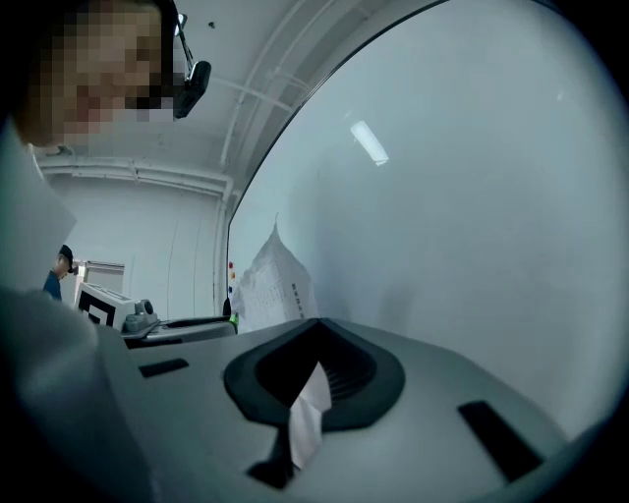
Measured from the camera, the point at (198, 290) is 138.7 cm away.
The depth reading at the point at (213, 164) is 168.8 cm.
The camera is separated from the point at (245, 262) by 38.4 cm.
